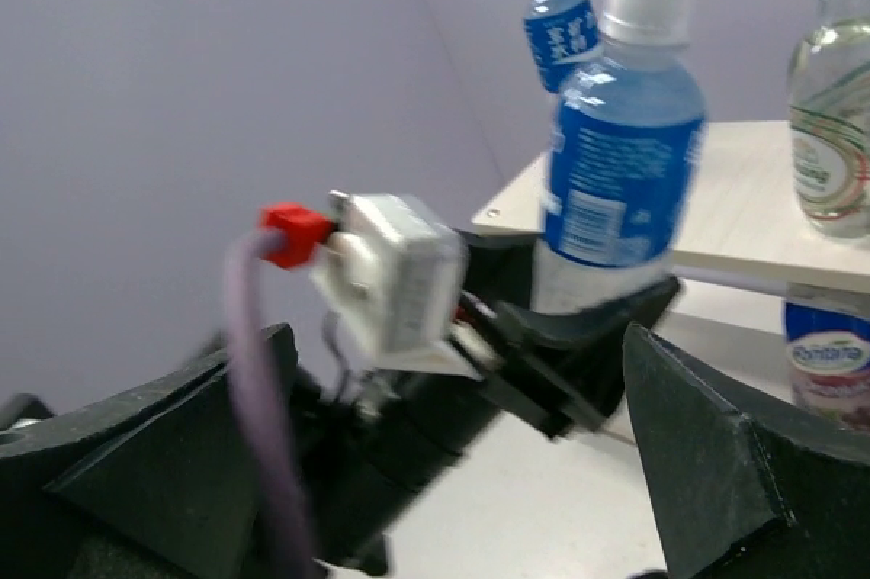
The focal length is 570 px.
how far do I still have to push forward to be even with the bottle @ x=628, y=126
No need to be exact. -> Around 10 centimeters forward.
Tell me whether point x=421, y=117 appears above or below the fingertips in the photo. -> In the photo, point x=421, y=117 is above the fingertips.
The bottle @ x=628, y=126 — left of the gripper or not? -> No
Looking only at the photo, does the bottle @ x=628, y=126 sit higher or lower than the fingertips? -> In the photo, the bottle @ x=628, y=126 appears higher than the fingertips.
